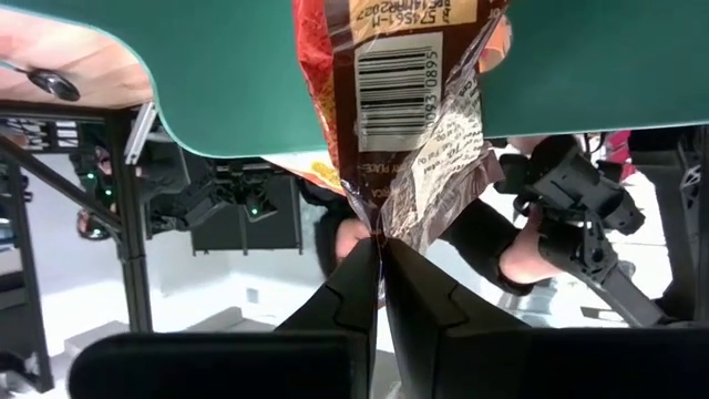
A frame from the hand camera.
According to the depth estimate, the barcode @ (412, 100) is 9.7 centimetres from the camera.
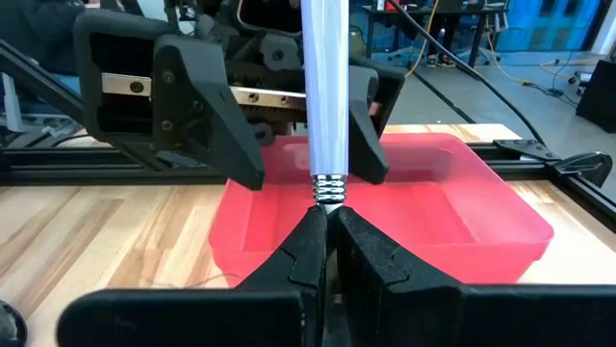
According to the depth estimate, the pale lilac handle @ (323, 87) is 10.3 centimetres from the camera.
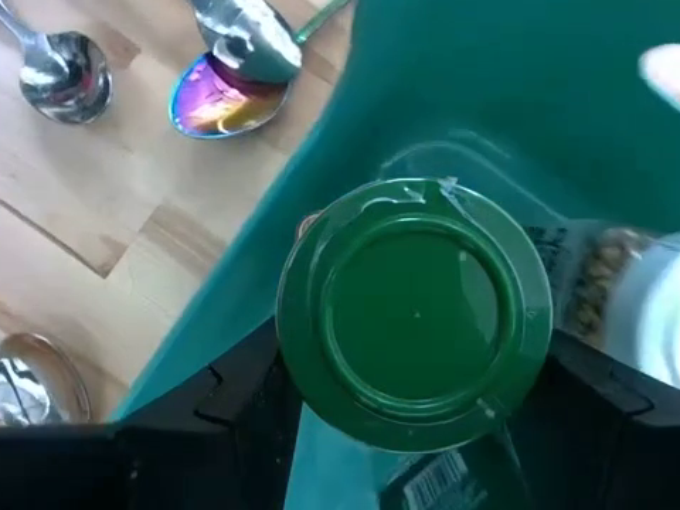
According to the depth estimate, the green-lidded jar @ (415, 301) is 7.5 centimetres from the camera.
